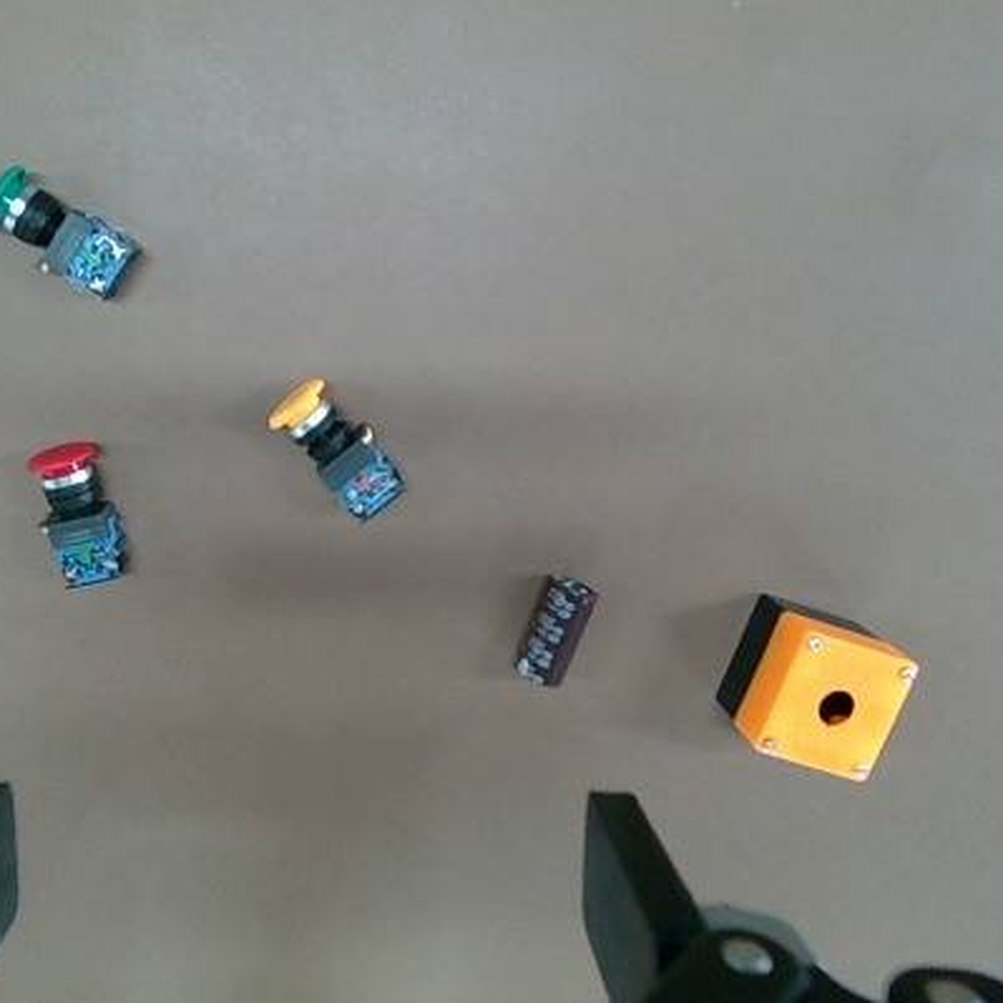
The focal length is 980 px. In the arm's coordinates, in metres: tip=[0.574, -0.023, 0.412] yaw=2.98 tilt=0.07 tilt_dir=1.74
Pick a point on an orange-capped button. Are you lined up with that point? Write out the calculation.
Orange-capped button: at (335, 448)
Spot straight below the gripper: (330, 443)
Error right in the picture ≈ 0.003 m
Error up in the picture ≈ -0.004 m
Picture right, in the arm's axes = (cos(yaw), sin(yaw)) = (cos(2.98), sin(2.98)) = (-0.987, 0.161)
Picture up, in the arm's axes = (-sin(yaw), cos(yaw)) = (-0.161, -0.987)
Move = error right × picture right + error up × picture up = 0.003 × (-0.987, 0.161) + (-0.004) × (-0.161, -0.987) = (-0.002, 0.004) m
Target = tip + move = (0.574, -0.023) + (-0.002, 0.004) = (0.572, -0.019) m
Length of the move = √((-0.002)² + 0.004²) = 0.004 m
Lined up (within 0.02 m)? 0.004 < 0.02, so yes
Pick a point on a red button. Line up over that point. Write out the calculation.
Red button: at (71, 511)
Spot straight below the gripper: (330, 443)
Error right in the picture ≈ -0.148 m
Error up in the picture ≈ -0.038 m
Picture right, in the arm's axes = (cos(yaw), sin(yaw)) = (cos(2.98), sin(2.98)) = (-0.987, 0.161)
Picture up, in the arm's axes = (-sin(yaw), cos(yaw)) = (-0.161, -0.987)
Move = error right × picture right + error up × picture up = -0.148 × (-0.987, 0.161) + (-0.038) × (-0.161, -0.987) = (0.152, 0.014) m
Target = tip + move = (0.574, -0.023) + (0.152, 0.014) = (0.726, -0.009) m
Length of the move = √(0.152² + 0.014²) = 0.153 m
Already lined up (within 0.02 m)? 0.153 ≥ 0.02, so no
